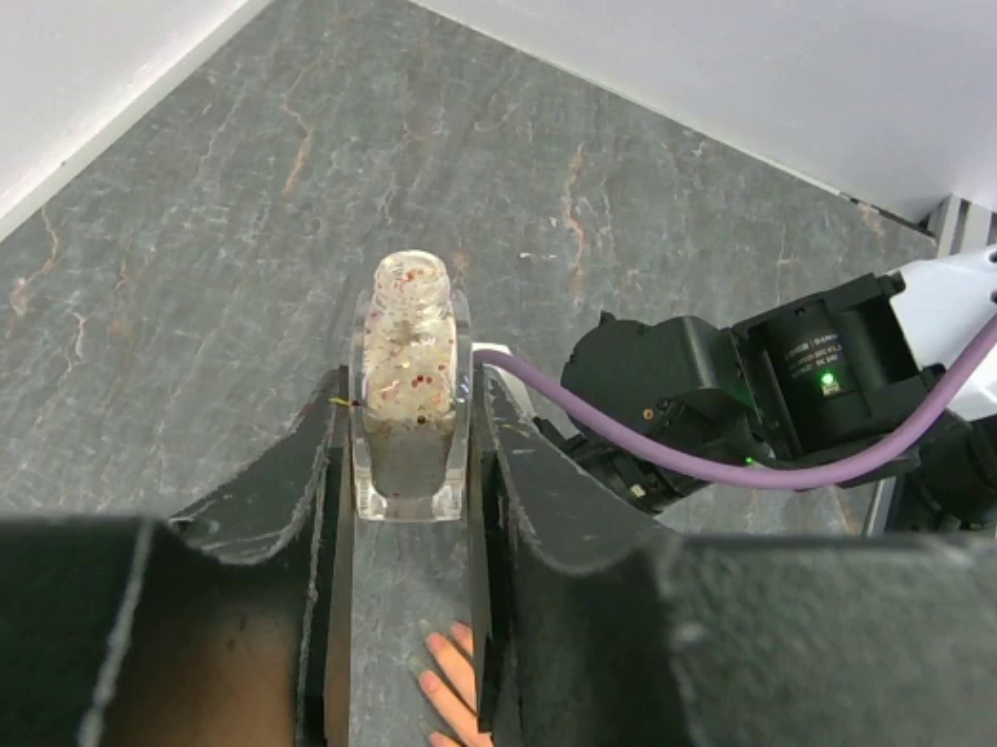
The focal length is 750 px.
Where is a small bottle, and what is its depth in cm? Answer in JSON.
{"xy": [412, 323], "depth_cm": 12.3}
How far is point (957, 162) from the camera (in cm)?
69.7
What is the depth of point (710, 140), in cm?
74.4
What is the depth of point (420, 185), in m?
0.688
